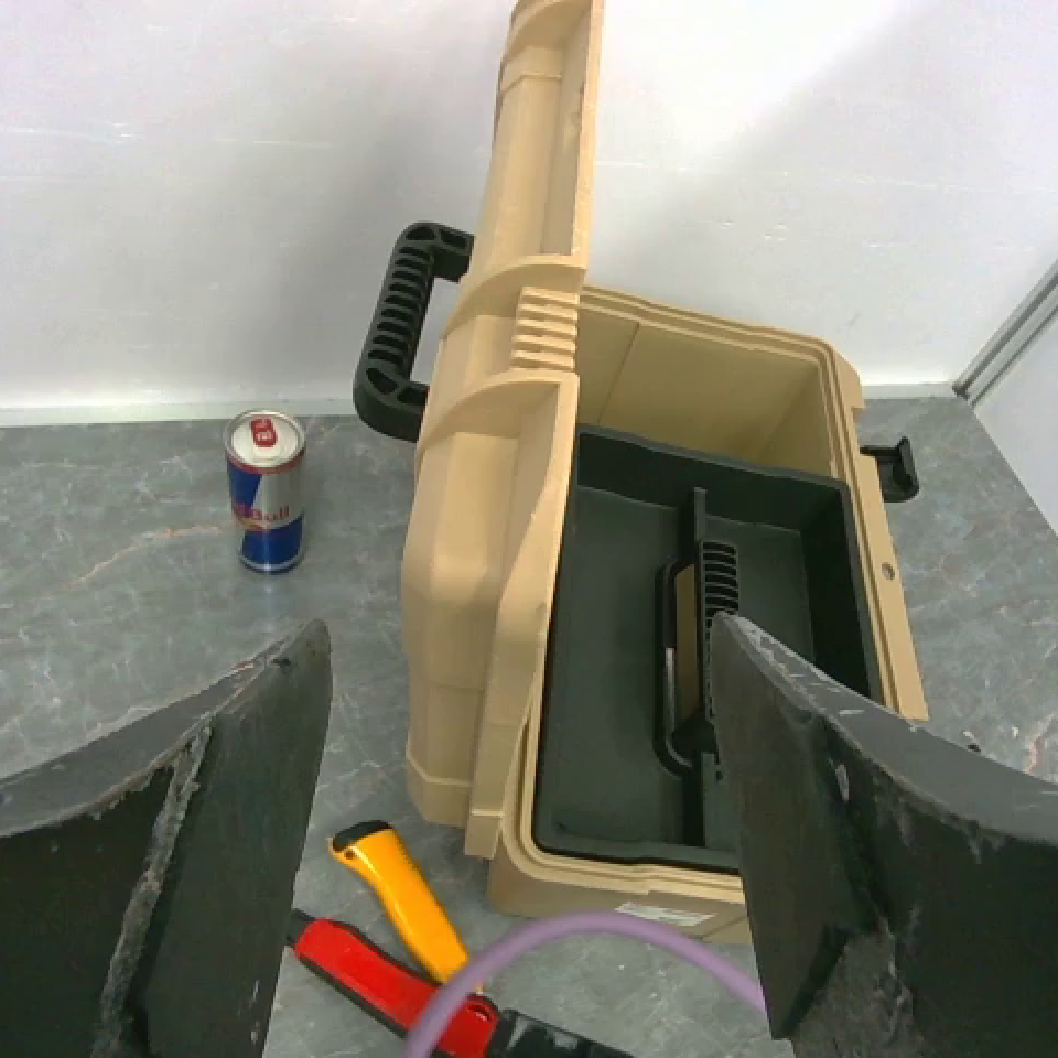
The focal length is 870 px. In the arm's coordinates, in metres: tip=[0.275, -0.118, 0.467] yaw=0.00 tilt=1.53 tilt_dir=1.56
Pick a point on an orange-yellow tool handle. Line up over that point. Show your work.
Orange-yellow tool handle: at (369, 847)
Where the gripper would land: (361, 1034)
Offset right in the image ~ -0.007 m
Offset up in the image ~ 0.100 m
Image right, in the arm's axes = (cos(yaw), sin(yaw)) = (cos(0.00), sin(0.00)) = (1.000, 0.000)
Image up, in the arm's axes = (-sin(yaw), cos(yaw)) = (0.000, 1.000)
Move = offset right * image right + offset up * image up = -0.007 * (1.000, 0.000) + 0.100 * (0.000, 1.000) = (-0.007, 0.100) m
Goal = tip + move = (0.275, -0.118) + (-0.007, 0.100) = (0.268, -0.018) m
Length of the move = sqrt((-0.007)**2 + 0.100**2) = 0.100 m
Lined up already (within 0.02 m)? 0.100 >= 0.02, so no
